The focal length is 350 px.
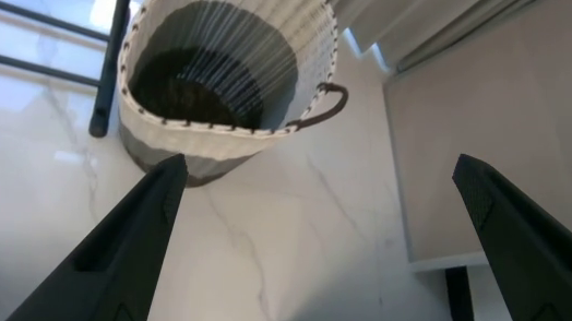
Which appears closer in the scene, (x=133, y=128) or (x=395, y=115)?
(x=133, y=128)

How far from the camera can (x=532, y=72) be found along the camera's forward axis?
3.739ft

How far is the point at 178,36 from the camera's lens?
33.80 inches

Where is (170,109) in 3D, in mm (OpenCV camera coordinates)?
(-329, -144, 1014)

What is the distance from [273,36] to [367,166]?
26.03 inches

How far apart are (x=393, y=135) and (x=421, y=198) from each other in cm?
30.8

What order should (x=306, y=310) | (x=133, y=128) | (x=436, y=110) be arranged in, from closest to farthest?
(x=133, y=128), (x=306, y=310), (x=436, y=110)

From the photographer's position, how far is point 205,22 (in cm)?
86.7

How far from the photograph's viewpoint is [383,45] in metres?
1.608

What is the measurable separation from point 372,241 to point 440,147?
1.454ft

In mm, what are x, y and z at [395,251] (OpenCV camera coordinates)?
(412, 344, 1306)

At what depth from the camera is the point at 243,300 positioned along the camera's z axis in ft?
3.146

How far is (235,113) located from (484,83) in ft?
2.930

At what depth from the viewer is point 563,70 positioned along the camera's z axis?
1.071 m

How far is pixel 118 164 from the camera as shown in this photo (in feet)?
2.984

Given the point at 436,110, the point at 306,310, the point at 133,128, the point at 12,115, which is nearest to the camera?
the point at 133,128

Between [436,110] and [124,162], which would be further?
[436,110]

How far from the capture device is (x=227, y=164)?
0.780 meters

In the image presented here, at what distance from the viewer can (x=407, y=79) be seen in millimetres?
1524

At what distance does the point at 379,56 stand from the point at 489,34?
49.5 centimetres

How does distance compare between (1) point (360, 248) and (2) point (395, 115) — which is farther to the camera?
(2) point (395, 115)

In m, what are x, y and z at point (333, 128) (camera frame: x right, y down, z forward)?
(0.181, -0.122, 1.350)

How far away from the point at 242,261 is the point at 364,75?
0.990m
